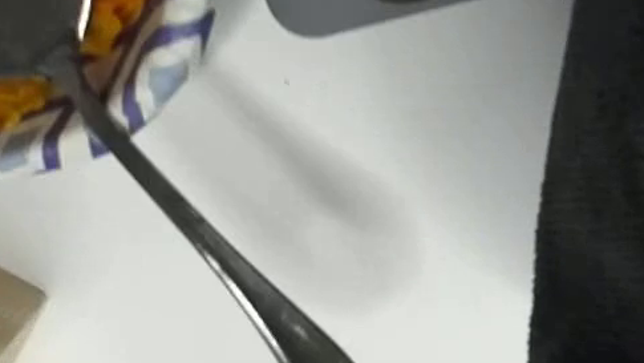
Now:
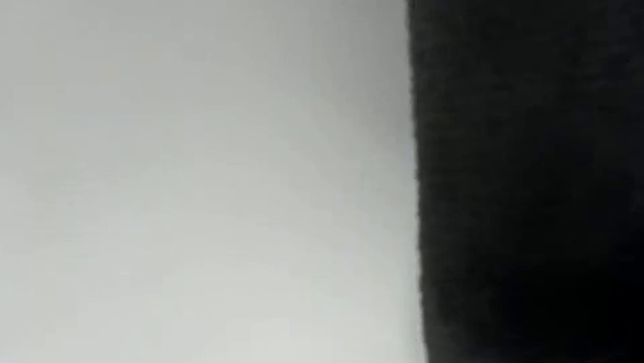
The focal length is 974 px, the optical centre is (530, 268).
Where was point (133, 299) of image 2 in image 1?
[513, 301]
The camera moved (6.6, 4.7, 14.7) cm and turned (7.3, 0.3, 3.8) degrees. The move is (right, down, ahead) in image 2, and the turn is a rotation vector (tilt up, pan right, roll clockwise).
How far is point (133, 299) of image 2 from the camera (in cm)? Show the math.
Match in image 1: (513, 301)
Lens distortion: small
Without the rotation = (513, 301) rotated by (-7.3, -0.3, -3.8) degrees = (514, 428)
Shift in x = 514 - 133 = 381 px
Pixels from centre = 514 - 530 = -16 px
Depth = (focal length · move right - pixels from centre · move ahead) / shift = (974 · 6.6 - (-16) · 14.7) / 381 = (6428.4 - (-235.2)) / 381 = 6663.6 / 381 = 17.5 cm
